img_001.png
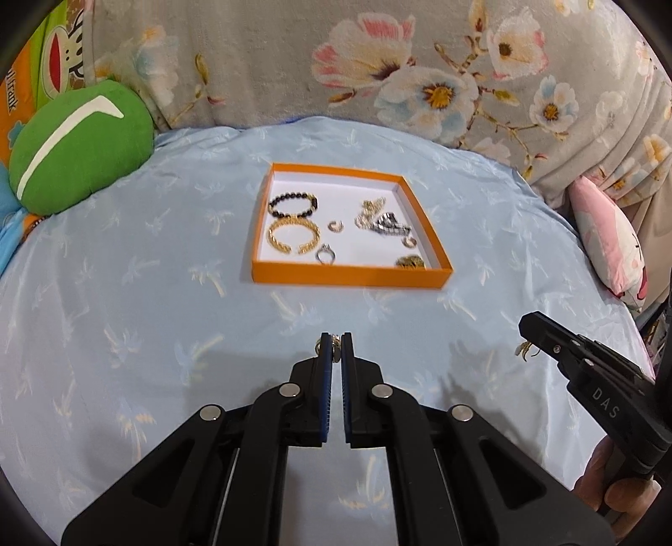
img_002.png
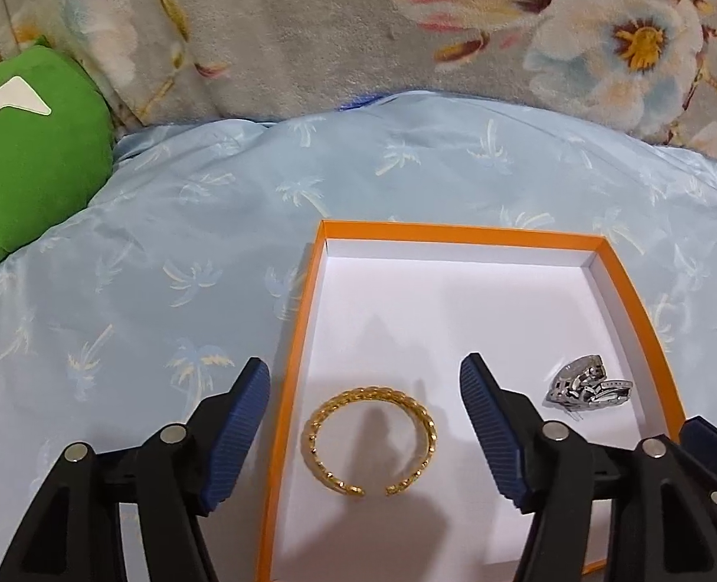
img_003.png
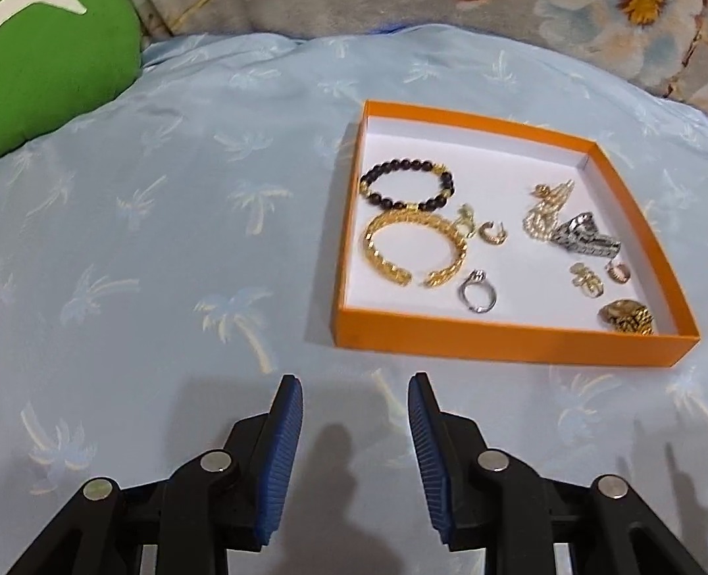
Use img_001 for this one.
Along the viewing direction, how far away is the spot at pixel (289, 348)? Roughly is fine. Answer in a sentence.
Its depth is about 21 centimeters.
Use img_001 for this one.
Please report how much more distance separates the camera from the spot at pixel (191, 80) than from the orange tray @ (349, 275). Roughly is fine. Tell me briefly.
Looks like 10 centimeters.
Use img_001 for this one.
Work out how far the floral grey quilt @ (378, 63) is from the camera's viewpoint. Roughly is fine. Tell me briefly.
Somewhere near 37 centimeters.
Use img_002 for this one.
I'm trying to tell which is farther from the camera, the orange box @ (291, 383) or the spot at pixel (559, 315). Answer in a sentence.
The spot at pixel (559, 315) is farther.
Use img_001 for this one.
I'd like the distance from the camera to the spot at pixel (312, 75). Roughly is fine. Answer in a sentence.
It's 39 centimeters away.
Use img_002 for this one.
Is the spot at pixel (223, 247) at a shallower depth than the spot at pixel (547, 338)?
nope
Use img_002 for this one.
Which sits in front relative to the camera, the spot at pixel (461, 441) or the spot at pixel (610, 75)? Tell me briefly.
the spot at pixel (461, 441)
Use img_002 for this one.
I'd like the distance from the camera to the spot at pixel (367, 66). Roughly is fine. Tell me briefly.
Estimated at 32 centimeters.
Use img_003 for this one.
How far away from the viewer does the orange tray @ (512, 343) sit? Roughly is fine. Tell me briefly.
Depth: 18 centimeters.
